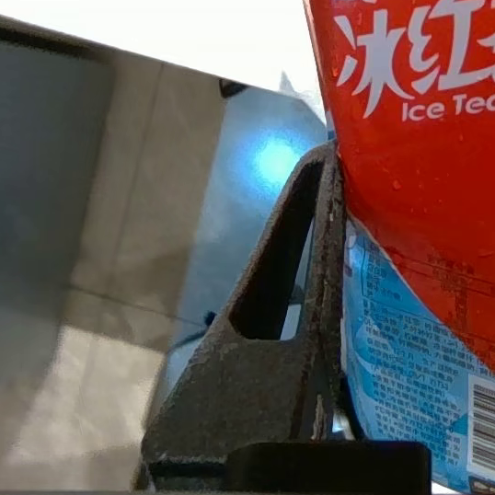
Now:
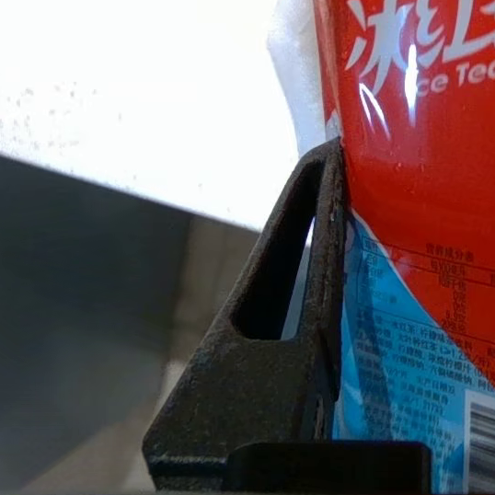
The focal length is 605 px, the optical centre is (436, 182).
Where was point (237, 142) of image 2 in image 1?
[221, 11]
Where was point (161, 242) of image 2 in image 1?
[71, 203]
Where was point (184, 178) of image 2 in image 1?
[172, 41]
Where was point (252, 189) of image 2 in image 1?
[232, 50]
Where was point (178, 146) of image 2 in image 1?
[168, 14]
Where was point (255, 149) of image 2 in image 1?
[236, 17]
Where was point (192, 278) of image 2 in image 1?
[101, 243]
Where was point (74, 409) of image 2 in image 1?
out of view
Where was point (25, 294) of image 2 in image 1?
out of view
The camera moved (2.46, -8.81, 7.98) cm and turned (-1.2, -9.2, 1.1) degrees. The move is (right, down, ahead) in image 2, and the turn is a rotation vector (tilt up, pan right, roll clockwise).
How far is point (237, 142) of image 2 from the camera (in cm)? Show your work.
Match in image 1: (221, 11)
Lens distortion: small
Corrected for the turn = (221, 11) rotated by (1.2, 9.2, -1.1) degrees = (321, 8)
Disparity in y = 8 - 142 = -134 px
Pixels from centre = 8 - 182 = -174 px
Depth = (focal length * move down - pixels from centre * move ahead) / disparity = (605 * (-8.81) - (-174) * 7.98) / (-134) = (-5330.05 - (-1388.52)) / (-134) = -3941.53 / (-134) = 29.4 cm
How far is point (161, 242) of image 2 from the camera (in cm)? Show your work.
Match in image 1: (71, 203)
Lens distortion: small
Corrected for the turn = (71, 203) rotated by (1.2, 9.2, -1.1) degrees = (193, 195)
Disparity in y = 195 - 242 = -47 px
Pixels from centre = 195 - 182 = 13 px
Depth = (focal length * move down - pixels from centre * move ahead) / disparity = (605 * (-8.81) - 13 * 7.98) / (-47) = (-5330.05 - 103.74) / (-47) = -5433.79 / (-47) = 115.6 cm
